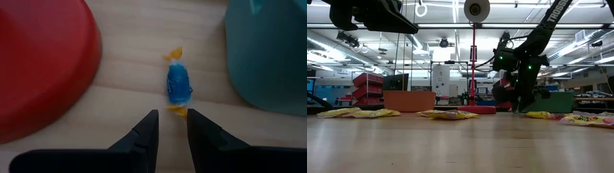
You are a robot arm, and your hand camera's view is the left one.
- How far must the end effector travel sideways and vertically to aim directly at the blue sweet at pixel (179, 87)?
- 0.8 centimeters right and 1.3 centimeters up
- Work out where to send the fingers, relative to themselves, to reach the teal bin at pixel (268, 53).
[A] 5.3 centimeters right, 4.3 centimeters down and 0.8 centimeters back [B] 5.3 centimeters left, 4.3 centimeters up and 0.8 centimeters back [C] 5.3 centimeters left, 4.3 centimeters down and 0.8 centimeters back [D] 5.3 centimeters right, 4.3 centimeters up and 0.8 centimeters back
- D
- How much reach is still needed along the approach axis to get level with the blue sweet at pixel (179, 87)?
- 1.8 centimeters
